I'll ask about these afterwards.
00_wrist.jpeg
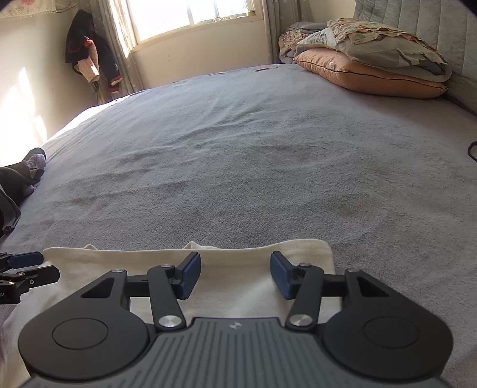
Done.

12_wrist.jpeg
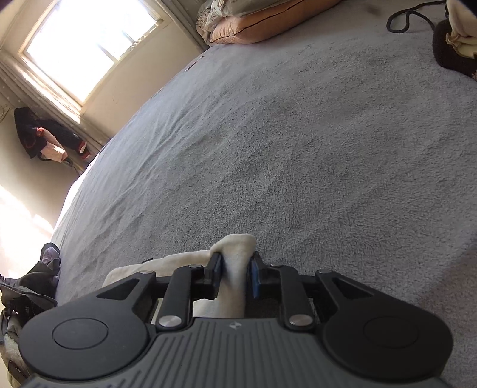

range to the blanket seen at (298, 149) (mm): 189
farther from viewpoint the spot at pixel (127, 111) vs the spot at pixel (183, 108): spot at pixel (127, 111)
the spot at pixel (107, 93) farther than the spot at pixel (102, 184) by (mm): 1246
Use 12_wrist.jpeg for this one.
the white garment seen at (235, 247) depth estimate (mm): 123
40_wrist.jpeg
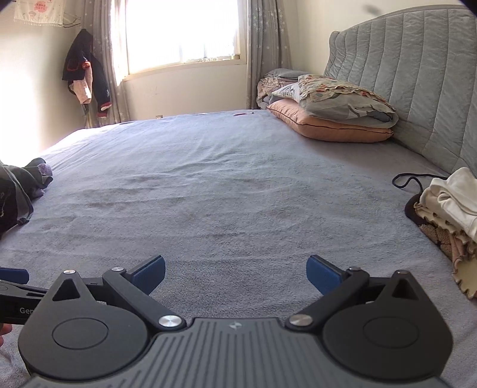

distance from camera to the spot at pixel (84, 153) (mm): 881
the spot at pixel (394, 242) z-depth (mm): 274
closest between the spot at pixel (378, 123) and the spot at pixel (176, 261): spot at pixel (176, 261)
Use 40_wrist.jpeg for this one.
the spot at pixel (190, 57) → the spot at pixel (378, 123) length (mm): 2326
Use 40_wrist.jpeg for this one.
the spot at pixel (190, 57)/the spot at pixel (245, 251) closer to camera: spot at pixel (245, 251)
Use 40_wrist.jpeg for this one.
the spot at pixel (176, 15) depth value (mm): 1869
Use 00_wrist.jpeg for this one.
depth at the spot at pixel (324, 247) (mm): 161
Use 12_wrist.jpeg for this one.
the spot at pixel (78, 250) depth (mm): 473
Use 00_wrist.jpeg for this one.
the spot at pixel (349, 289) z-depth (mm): 67
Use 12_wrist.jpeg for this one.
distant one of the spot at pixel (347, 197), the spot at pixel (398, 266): spot at pixel (347, 197)
